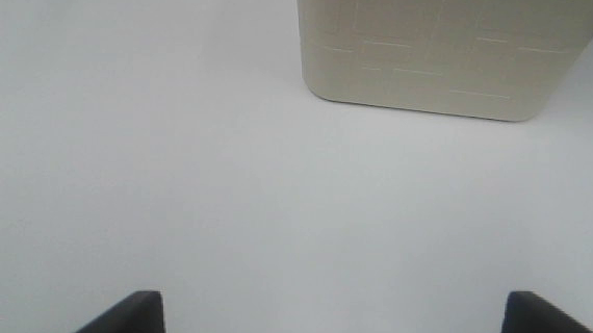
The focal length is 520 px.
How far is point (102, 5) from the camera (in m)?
0.550
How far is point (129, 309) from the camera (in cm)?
10.3
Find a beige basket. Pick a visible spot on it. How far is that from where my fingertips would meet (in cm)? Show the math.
Where the fingertips would meet: pixel (333, 328), depth ≈ 12.0 cm
Beige basket: pixel (457, 34), depth ≈ 38.1 cm
Ahead = object depth - fingertip depth = 38.1 - 12.0 = 26.1 cm
Right of the fingertips ≈ 9.0 cm
Down from the fingertips ≈ -14.7 cm
Total distance = √(ahead² + right² + down²) = √(26.1² + 9.0² + (-14.7)²) = 31.3 cm
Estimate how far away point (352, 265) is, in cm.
37.8
